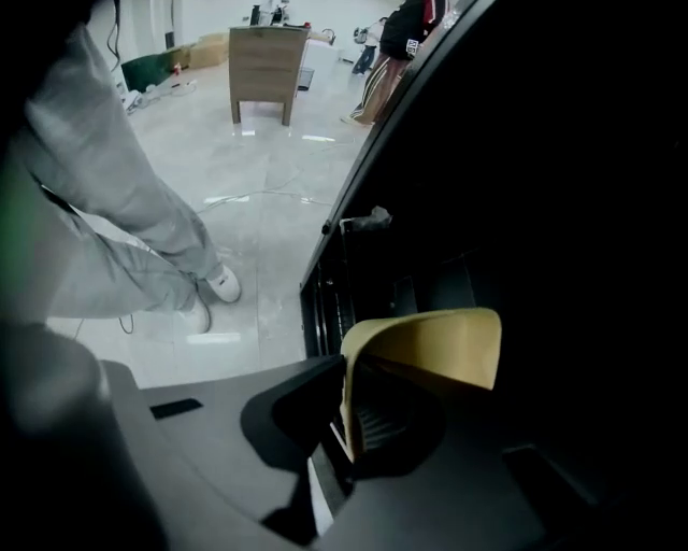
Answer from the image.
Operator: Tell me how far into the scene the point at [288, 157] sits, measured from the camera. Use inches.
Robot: It's roughly 35.4 inches from the lens.
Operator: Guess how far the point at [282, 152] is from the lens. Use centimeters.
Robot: That's 89.9 centimeters.
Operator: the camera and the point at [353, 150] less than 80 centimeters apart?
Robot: no
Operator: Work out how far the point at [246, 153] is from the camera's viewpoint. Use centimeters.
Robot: That's 82.9 centimeters.
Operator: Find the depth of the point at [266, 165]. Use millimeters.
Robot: Maybe 842 millimeters.
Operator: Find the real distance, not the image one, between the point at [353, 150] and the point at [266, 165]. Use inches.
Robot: About 26.0 inches.
